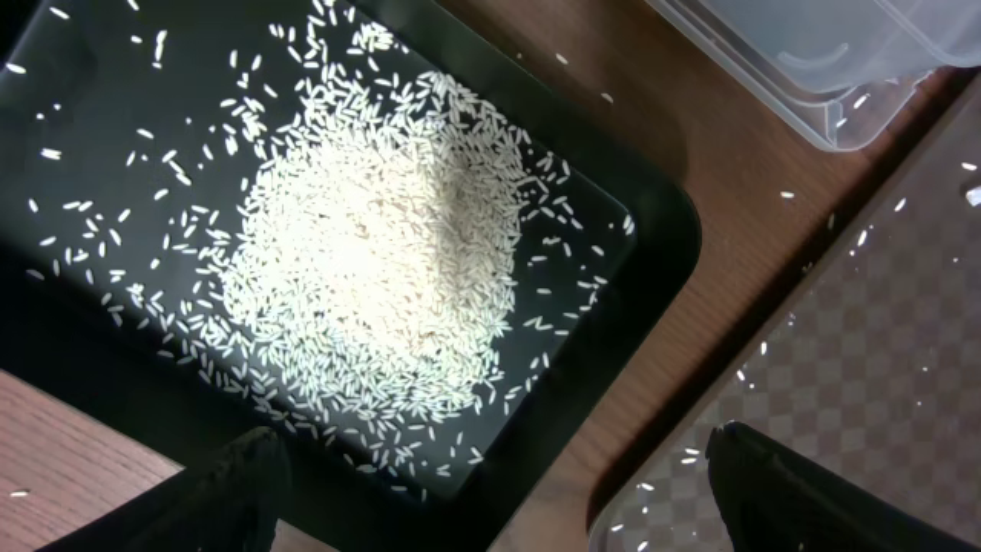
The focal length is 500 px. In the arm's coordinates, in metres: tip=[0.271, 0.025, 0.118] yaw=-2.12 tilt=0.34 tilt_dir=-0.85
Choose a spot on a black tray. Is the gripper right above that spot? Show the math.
Black tray: at (100, 370)
Going straight down, the gripper lands at: (462, 317)
Error right in the picture ~ -0.143 m
Error up in the picture ~ -0.017 m
Picture right, in the arm's axes = (cos(yaw), sin(yaw)) = (cos(-2.12), sin(-2.12)) = (-0.522, -0.853)
Picture up, in the arm's axes = (-sin(yaw), cos(yaw)) = (0.853, -0.522)
Move = error right * picture right + error up * picture up = -0.143 * (-0.522, -0.853) + (-0.017) * (0.853, -0.522) = (0.060, 0.131) m
Goal = tip + move = (0.271, 0.025) + (0.060, 0.131) = (0.331, 0.156) m
Length of the move = sqrt(0.060**2 + 0.131**2) = 0.144 m
Lined up (within 0.02 m)? 0.144 >= 0.02, so no
